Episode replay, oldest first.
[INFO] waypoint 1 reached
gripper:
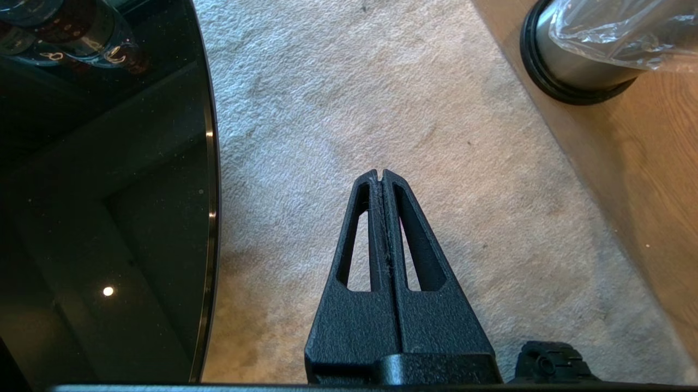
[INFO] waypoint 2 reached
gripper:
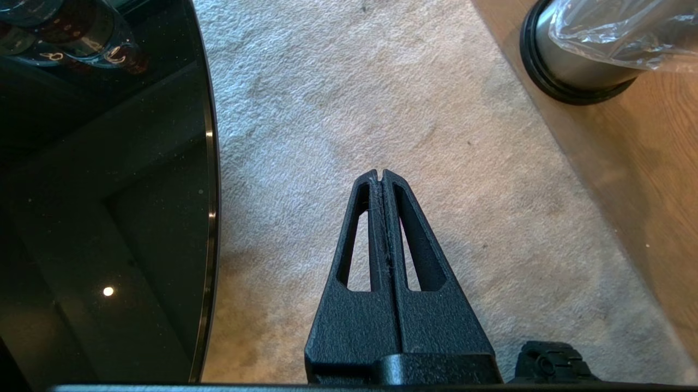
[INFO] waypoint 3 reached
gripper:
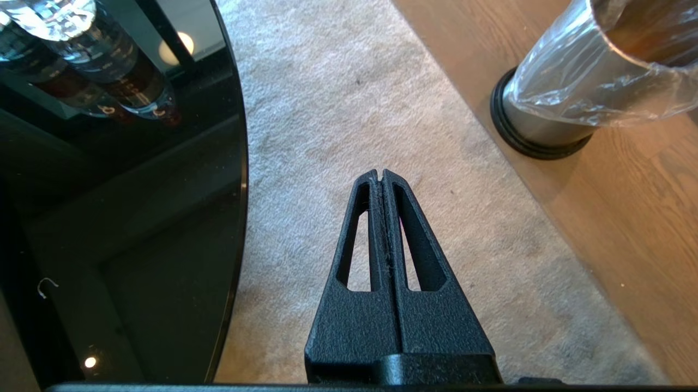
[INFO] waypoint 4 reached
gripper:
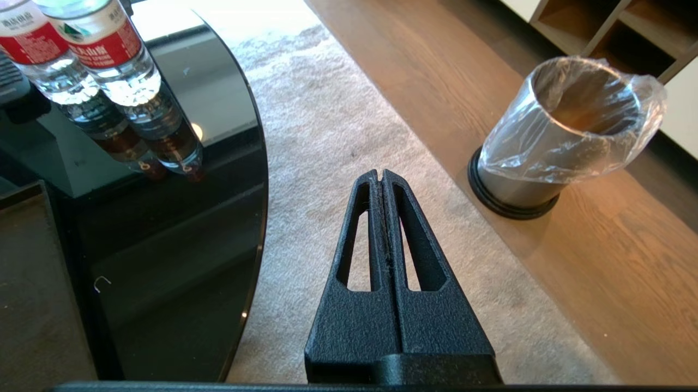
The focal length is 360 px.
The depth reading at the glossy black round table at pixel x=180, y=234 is 34.7 centimeters.
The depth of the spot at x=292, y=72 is 105.0 centimeters.
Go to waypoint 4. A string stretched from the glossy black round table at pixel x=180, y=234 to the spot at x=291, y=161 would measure 57.5 centimeters.
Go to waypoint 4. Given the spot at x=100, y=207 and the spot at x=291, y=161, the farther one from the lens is the spot at x=291, y=161.
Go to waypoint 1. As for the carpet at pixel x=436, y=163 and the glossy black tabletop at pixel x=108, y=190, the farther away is the carpet.
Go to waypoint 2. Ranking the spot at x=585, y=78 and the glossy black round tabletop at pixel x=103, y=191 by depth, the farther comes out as the spot at x=585, y=78.
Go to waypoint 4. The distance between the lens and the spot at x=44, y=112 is 41.4 centimeters.
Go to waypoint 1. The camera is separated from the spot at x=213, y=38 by 65.3 centimeters.
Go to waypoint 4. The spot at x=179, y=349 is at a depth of 30.0 centimeters.
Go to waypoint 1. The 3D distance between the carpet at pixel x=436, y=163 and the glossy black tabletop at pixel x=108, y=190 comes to 54.0 centimeters.
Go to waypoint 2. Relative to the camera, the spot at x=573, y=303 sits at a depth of 64.4 centimeters.
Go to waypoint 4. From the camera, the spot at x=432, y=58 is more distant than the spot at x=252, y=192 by 74.7 centimeters.
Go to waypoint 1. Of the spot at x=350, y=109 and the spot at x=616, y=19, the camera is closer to the spot at x=616, y=19.
